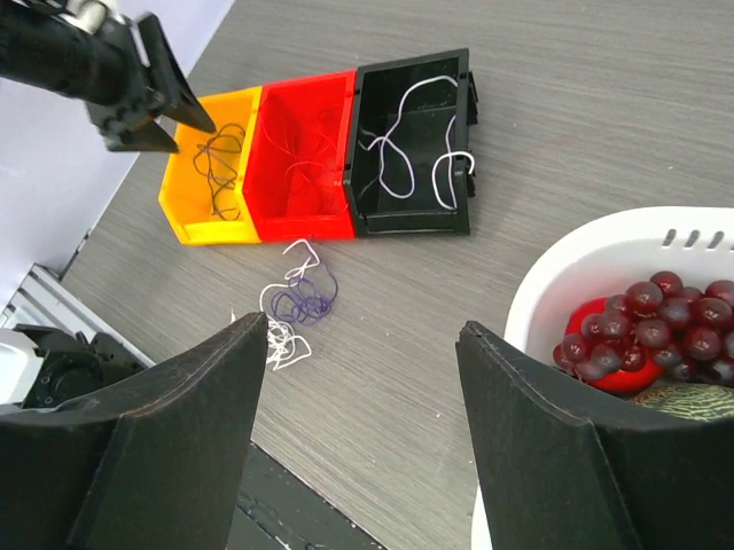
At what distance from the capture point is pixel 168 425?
0.078 m

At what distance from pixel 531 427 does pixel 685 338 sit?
27.1cm

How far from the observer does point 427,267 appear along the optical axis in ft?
1.550

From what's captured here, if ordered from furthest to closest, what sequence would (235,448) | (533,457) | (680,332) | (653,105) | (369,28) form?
(369,28), (653,105), (680,332), (235,448), (533,457)

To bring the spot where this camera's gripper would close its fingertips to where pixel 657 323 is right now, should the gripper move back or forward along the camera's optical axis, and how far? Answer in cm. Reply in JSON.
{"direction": "forward", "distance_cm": 13.7}

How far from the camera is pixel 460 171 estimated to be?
1.326 feet

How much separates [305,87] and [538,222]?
0.970 feet

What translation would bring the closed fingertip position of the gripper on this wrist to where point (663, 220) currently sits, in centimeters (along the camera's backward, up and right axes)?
(-12.1, 5.1, 18.2)

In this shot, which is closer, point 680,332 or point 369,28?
point 680,332

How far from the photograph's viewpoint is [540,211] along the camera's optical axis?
0.448 meters

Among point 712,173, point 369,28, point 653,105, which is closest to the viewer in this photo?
point 712,173

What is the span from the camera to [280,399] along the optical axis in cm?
48.8

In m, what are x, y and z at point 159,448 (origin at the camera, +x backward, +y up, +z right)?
(-0.075, -0.029, -0.035)

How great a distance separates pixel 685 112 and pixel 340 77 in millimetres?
346

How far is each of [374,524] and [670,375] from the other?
283mm

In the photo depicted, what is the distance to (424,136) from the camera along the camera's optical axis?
51.3cm

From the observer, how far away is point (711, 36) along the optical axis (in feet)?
1.442

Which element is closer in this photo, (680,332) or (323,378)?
(680,332)

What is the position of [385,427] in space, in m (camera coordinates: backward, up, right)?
(-0.439, -0.150, 0.017)

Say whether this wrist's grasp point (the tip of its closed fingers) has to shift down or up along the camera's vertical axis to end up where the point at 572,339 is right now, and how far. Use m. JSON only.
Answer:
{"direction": "down", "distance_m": 0.028}

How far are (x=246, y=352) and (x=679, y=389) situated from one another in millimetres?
295

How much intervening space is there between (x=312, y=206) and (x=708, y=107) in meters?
0.415

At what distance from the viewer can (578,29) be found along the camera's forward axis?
1.614ft

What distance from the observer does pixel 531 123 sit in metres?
0.478

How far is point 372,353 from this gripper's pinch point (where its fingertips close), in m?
0.323

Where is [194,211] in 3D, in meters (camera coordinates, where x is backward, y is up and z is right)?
(-0.574, 0.081, -0.223)
